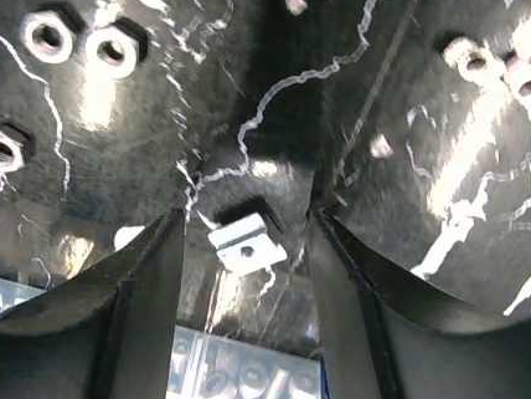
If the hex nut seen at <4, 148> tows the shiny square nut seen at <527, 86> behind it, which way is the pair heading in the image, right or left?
Left

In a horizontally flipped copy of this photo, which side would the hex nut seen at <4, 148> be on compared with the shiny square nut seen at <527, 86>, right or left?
Right

